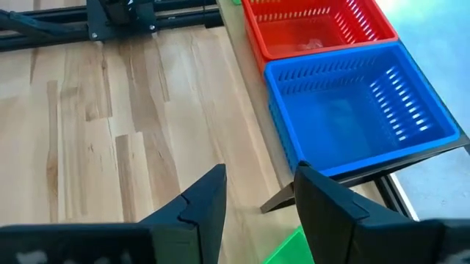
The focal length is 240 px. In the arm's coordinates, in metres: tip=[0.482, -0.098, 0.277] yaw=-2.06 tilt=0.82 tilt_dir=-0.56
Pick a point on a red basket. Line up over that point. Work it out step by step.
Red basket: at (296, 28)
Going straight down, the gripper lands at: (233, 225)
Gap right in the image ≈ 0.086 m
Gap up in the image ≈ 0.278 m
Image right, in the arm's axes = (cos(yaw), sin(yaw)) = (cos(-2.06), sin(-2.06)) = (-0.470, -0.883)
Image up, in the arm's axes = (-sin(yaw), cos(yaw)) = (0.883, -0.470)
Move = gap right × image right + gap up × image up = 0.086 × (-0.470, -0.883) + 0.278 × (0.883, -0.470) = (0.205, -0.207) m
New position = tip + move = (0.482, -0.098) + (0.205, -0.207) = (0.687, -0.305) m
Length of the move = √(0.205² + (-0.207)²) = 0.291 m
Lined up before moving (within 0.02 m)? 0.291 ≥ 0.02, so no
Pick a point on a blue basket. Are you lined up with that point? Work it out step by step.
Blue basket: at (360, 114)
Going straight down, the gripper lands at: (233, 225)
Gap right in the image ≈ 0.151 m
Gap up in the image ≈ 0.122 m
Image right, in the arm's axes = (cos(yaw), sin(yaw)) = (cos(-2.06), sin(-2.06)) = (-0.470, -0.883)
Image up, in the arm's axes = (-sin(yaw), cos(yaw)) = (0.883, -0.470)
Move = gap right × image right + gap up × image up = 0.151 × (-0.470, -0.883) + 0.122 × (0.883, -0.470) = (0.037, -0.191) m
New position = tip + move = (0.482, -0.098) + (0.037, -0.191) = (0.519, -0.289) m
Length of the move = √(0.037² + (-0.191)²) = 0.195 m
Lined up (within 0.02 m)? 0.195 ≥ 0.02, so no
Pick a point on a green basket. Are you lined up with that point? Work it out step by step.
Green basket: at (292, 252)
Going straight down, the gripper lands at: (233, 225)
Gap right in the image ≈ 0.090 m
Gap up in the image ≈ -0.037 m
Image right, in the arm's axes = (cos(yaw), sin(yaw)) = (cos(-2.06), sin(-2.06)) = (-0.470, -0.883)
Image up, in the arm's axes = (-sin(yaw), cos(yaw)) = (0.883, -0.470)
Move = gap right × image right + gap up × image up = 0.090 × (-0.470, -0.883) + (-0.037) × (0.883, -0.470) = (-0.075, -0.062) m
New position = tip + move = (0.482, -0.098) + (-0.075, -0.062) = (0.407, -0.160) m
Length of the move = √((-0.075)² + (-0.062)²) = 0.097 m
Lined up (within 0.02 m)? 0.097 ≥ 0.02, so no
